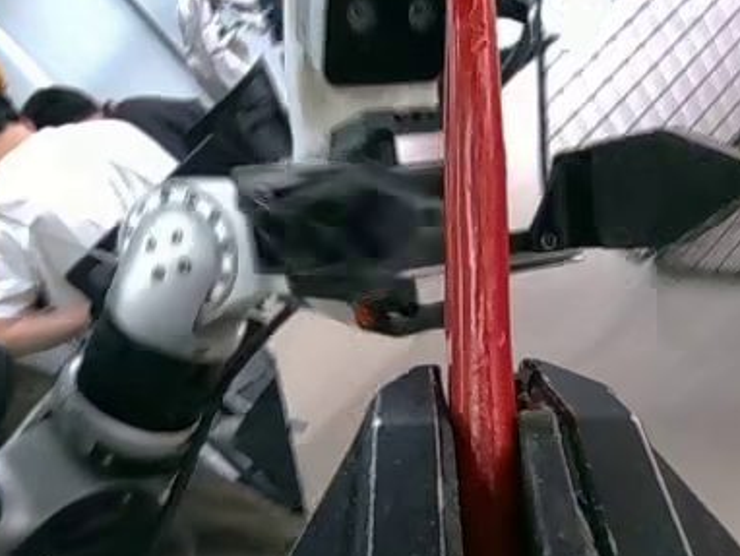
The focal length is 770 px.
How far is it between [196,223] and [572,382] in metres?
0.230

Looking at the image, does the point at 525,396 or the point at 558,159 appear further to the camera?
the point at 558,159

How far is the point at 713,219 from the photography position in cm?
16.5

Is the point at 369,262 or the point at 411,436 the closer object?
the point at 411,436

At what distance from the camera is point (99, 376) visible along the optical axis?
1.042 ft

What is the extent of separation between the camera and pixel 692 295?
32.1cm

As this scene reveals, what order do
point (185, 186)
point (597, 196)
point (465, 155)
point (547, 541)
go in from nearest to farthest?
point (547, 541) → point (465, 155) → point (597, 196) → point (185, 186)

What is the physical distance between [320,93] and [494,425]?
0.545ft

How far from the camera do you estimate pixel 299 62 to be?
22.6 cm

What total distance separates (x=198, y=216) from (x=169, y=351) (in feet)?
0.185

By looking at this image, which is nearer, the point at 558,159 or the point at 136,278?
the point at 558,159

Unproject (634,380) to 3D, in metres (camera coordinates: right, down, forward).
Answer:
(0.109, 0.042, 0.308)

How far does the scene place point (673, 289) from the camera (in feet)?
1.092

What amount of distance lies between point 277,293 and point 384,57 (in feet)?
0.386

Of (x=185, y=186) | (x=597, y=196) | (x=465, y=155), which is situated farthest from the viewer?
(x=185, y=186)

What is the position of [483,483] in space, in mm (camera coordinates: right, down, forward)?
(11, 20, 72)

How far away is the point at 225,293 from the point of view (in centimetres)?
29.5

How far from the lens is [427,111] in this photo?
22.9cm

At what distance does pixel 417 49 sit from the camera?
0.733 feet

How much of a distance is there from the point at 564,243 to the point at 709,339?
146 mm

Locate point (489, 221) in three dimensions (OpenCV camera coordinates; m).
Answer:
(0.013, -0.006, 0.081)

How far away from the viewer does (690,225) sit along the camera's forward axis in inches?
6.60

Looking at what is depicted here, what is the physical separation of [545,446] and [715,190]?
11.0 cm
